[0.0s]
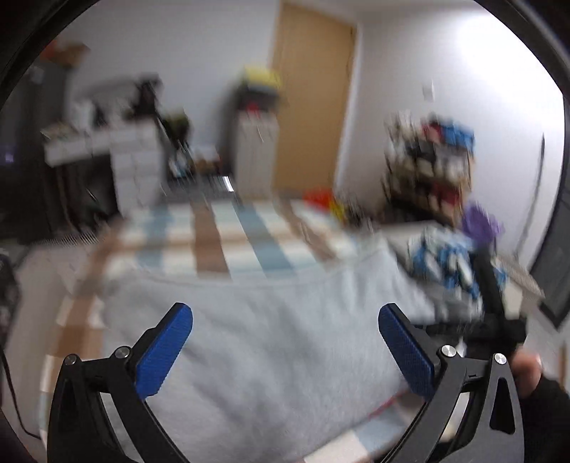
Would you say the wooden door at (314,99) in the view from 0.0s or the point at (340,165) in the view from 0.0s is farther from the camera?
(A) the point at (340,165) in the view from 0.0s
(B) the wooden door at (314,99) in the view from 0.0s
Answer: A
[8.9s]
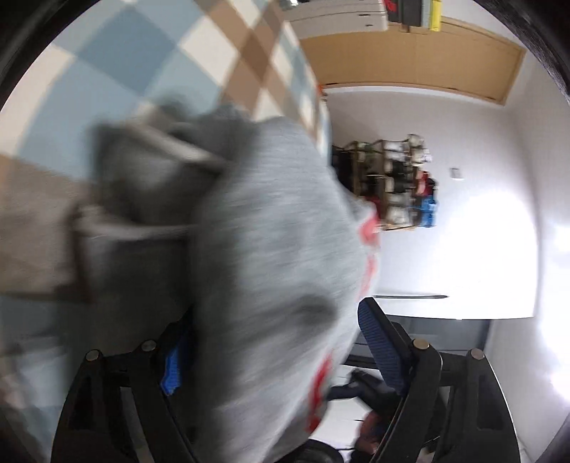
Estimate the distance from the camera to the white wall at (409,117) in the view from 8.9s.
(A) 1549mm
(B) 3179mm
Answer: A
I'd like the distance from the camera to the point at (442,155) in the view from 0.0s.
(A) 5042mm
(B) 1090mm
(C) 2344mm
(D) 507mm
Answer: B
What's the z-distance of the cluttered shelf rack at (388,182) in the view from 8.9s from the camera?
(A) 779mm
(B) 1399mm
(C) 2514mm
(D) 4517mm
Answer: B
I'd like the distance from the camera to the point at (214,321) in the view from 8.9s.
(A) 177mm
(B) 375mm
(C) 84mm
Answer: C
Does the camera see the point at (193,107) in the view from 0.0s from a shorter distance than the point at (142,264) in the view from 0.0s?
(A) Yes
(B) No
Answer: B
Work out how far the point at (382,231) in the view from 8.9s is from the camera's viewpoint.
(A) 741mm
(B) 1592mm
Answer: B
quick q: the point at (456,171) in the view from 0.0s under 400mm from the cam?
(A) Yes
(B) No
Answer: B
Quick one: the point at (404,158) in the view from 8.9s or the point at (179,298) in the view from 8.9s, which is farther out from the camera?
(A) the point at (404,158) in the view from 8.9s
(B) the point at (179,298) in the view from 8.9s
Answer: A
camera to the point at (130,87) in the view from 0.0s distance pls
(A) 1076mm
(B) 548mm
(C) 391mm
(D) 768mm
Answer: A
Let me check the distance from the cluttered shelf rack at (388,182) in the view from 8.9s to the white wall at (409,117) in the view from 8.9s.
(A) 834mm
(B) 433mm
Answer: A
